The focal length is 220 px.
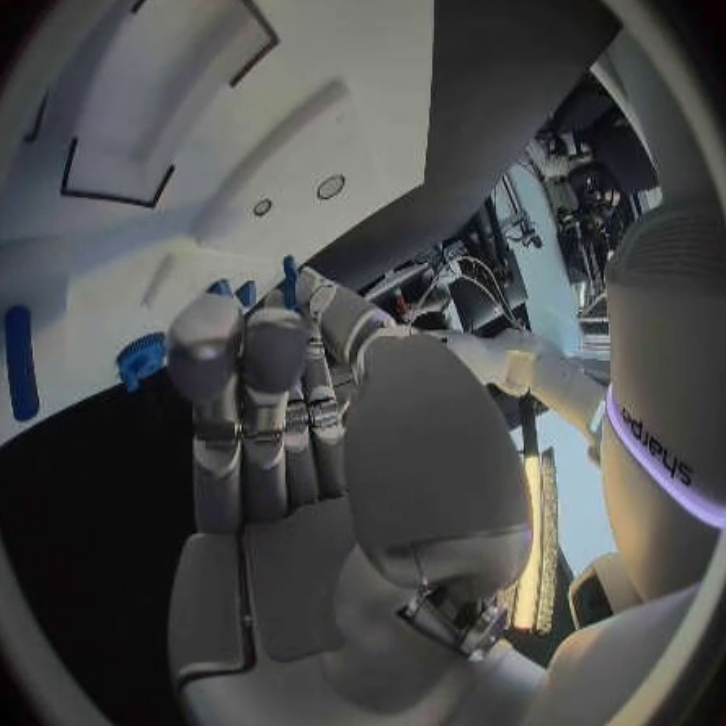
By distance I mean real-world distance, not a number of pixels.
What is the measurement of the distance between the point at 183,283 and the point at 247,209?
0.07 metres

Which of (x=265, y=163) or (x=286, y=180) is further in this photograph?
(x=286, y=180)

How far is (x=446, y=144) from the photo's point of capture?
0.515 feet

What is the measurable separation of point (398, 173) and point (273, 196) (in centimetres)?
12.1

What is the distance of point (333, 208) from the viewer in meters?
0.17

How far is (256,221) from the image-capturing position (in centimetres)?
12.9

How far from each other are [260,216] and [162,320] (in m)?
0.13

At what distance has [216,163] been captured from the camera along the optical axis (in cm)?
7.3

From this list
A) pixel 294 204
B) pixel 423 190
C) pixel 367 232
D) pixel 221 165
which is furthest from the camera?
pixel 367 232

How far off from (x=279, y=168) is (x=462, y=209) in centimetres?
42.1

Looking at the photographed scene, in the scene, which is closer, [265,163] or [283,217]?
[265,163]

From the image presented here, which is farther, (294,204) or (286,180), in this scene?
(294,204)

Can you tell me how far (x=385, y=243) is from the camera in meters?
0.38

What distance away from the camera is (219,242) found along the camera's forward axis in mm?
123

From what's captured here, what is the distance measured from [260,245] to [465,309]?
1.51 meters

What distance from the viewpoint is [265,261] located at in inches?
7.57

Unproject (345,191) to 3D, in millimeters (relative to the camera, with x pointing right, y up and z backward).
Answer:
(-14, 112, -159)

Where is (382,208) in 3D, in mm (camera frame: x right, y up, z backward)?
(23, 142, -228)

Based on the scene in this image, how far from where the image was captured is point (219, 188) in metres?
0.09

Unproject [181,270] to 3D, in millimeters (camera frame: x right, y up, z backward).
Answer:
(-128, 54, -119)

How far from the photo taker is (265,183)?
0.10m

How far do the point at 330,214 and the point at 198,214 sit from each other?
117 mm

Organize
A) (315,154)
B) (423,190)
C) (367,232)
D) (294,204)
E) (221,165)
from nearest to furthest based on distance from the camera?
(221,165), (315,154), (294,204), (423,190), (367,232)
